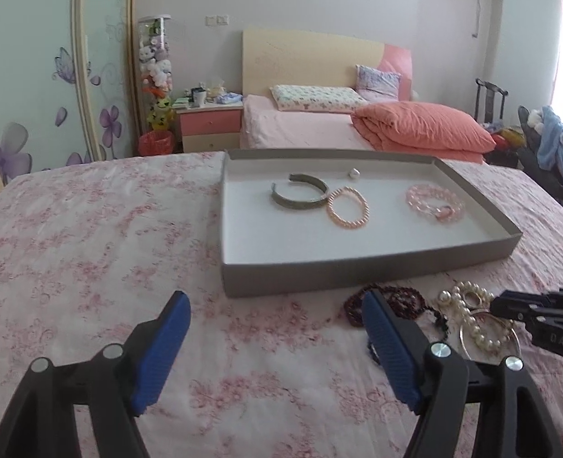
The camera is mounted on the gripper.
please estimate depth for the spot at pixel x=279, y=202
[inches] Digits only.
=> 11.8
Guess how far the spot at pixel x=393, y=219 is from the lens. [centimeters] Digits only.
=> 29.4
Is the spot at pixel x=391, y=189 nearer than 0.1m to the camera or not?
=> No.
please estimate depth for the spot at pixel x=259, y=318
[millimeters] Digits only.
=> 189
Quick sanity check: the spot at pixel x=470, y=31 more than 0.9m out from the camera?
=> Yes.
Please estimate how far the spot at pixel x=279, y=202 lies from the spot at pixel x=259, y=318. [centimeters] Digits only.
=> 14.5
